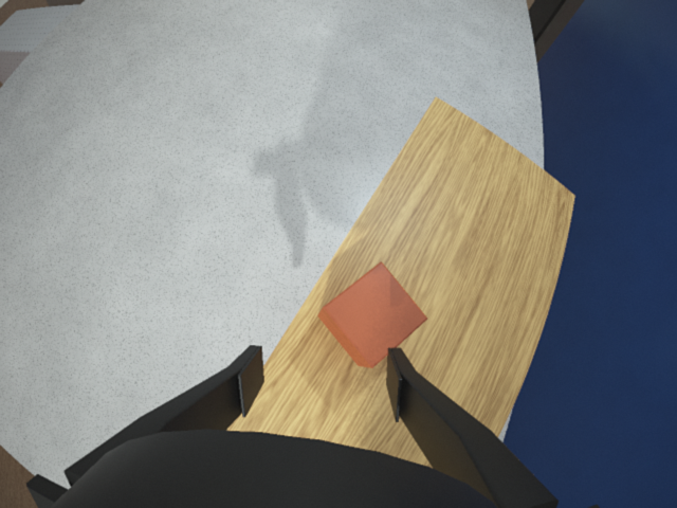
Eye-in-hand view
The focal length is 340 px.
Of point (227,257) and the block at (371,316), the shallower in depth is the block at (371,316).
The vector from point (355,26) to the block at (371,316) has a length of 377mm.
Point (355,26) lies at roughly 375mm from the camera.
